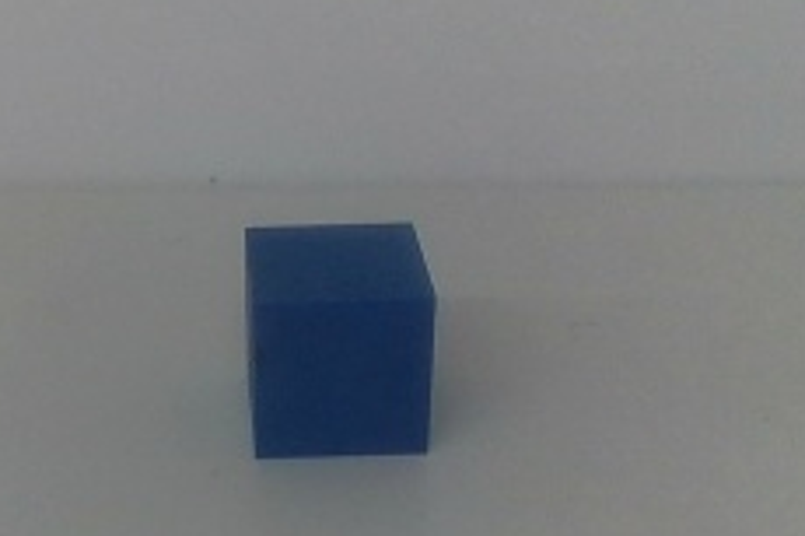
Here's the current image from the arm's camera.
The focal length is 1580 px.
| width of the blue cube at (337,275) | 2in |
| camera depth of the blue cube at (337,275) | 17in |
